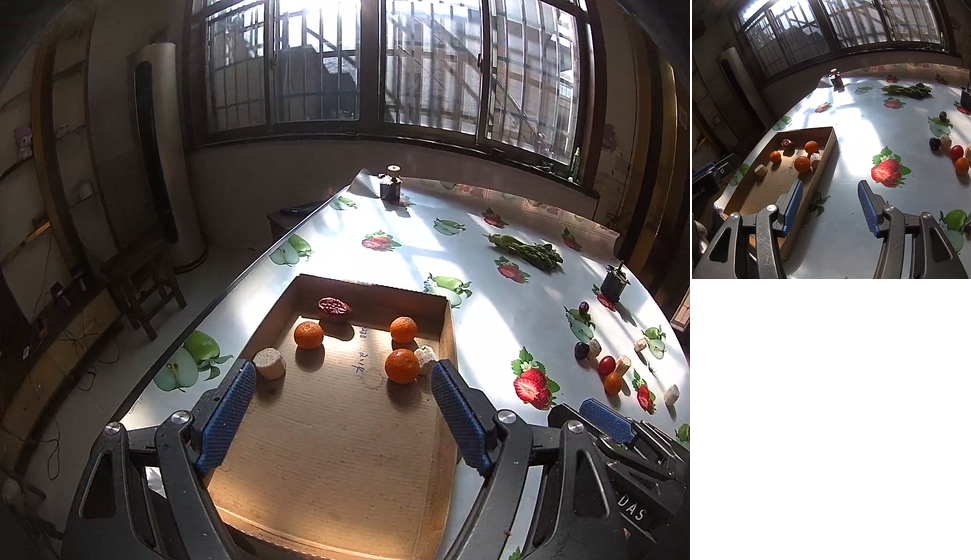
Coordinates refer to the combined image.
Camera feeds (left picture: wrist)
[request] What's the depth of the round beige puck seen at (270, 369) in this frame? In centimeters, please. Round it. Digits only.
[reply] 25
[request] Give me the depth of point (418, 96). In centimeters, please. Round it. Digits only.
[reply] 112
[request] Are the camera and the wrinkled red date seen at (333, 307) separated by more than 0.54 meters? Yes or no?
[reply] No.
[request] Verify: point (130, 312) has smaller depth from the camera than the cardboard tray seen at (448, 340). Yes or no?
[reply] No.
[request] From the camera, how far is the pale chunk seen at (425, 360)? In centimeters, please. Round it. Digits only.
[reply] 26
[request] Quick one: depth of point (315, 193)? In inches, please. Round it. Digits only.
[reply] 60
